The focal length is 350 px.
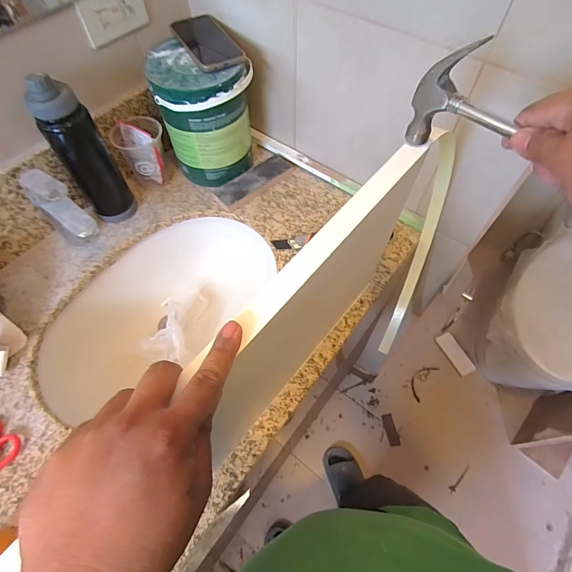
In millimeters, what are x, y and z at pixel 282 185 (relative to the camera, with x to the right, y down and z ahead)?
(-8, -218, 759)

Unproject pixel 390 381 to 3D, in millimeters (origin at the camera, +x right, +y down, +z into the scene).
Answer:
(420, 383, 1408)

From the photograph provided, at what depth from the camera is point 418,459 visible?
1278 millimetres

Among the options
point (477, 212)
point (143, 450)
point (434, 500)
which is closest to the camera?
point (143, 450)

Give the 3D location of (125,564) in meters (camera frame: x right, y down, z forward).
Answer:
(-0.076, 0.133, 0.167)

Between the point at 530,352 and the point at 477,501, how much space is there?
583 millimetres

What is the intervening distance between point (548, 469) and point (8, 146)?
1.776 m

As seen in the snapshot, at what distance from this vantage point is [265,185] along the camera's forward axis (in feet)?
2.423

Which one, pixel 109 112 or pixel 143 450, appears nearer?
pixel 143 450

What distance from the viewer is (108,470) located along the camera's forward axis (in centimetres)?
18.3

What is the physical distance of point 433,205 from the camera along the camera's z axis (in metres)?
0.619

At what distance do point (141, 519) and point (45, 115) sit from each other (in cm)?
57.5

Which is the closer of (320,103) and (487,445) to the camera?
(320,103)

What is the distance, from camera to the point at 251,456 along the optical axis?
49.4cm

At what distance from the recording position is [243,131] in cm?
68.3

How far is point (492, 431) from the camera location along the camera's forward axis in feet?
4.328

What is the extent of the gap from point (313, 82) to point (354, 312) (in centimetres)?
42.2

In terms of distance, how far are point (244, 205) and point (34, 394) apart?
0.489 m

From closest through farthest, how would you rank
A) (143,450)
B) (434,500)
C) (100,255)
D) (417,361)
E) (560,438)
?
(143,450) < (100,255) < (560,438) < (434,500) < (417,361)

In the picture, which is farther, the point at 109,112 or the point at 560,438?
the point at 560,438

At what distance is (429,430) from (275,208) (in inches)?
42.67

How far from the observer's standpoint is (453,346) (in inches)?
57.14

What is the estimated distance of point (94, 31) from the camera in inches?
22.74
